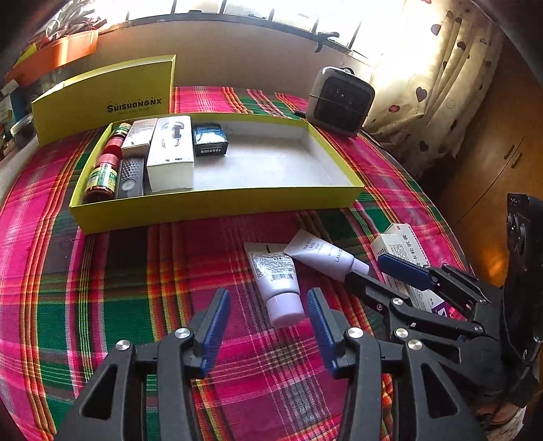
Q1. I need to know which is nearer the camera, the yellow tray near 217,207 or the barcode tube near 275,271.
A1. barcode tube

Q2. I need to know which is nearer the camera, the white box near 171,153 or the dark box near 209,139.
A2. white box

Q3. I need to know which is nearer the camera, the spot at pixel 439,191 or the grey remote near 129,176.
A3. grey remote near 129,176

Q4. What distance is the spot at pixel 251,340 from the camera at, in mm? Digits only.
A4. 124

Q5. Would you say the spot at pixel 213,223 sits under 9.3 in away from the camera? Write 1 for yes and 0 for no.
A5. 1

